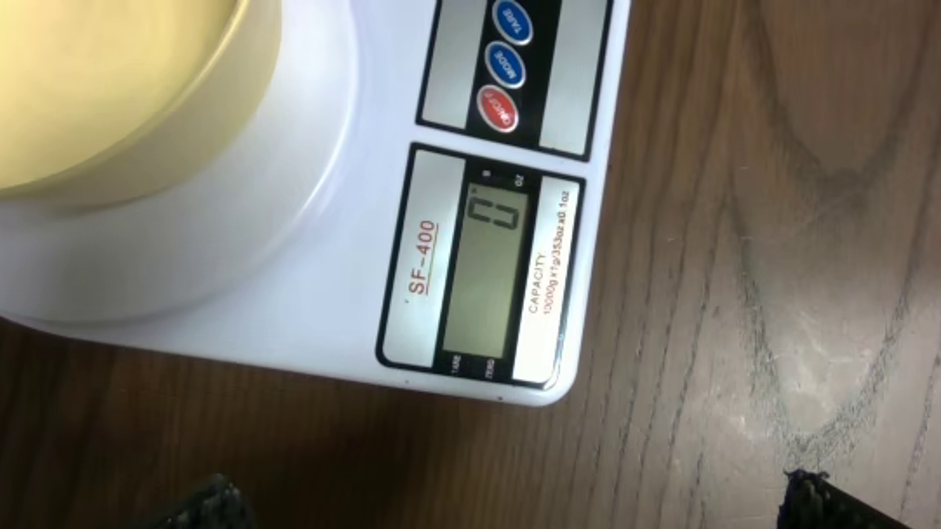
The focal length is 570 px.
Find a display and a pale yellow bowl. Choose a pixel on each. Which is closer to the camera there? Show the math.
Display: at (493, 225), depth ≈ 17.5 cm
Pale yellow bowl: at (80, 136), depth ≈ 15.0 cm
Comparison: 15.0 < 17.5
Answer: pale yellow bowl
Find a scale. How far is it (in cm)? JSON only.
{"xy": [366, 254], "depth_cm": 16.7}
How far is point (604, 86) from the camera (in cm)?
18.4
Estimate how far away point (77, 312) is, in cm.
14.8
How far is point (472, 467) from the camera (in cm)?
18.8
